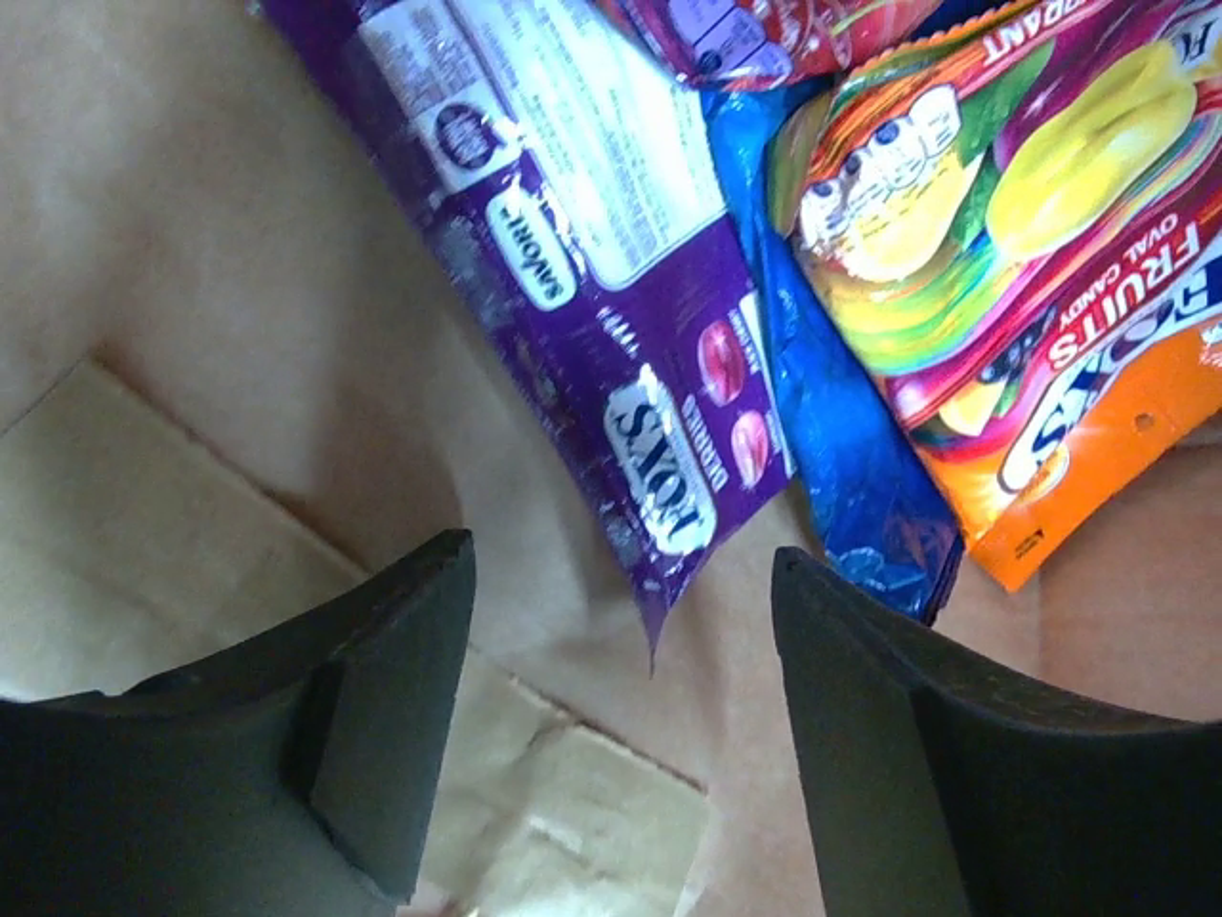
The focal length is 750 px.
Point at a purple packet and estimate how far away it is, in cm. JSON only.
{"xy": [545, 157], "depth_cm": 13.1}
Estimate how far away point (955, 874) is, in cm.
6.9
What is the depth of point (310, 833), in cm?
7.6
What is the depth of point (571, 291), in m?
0.139
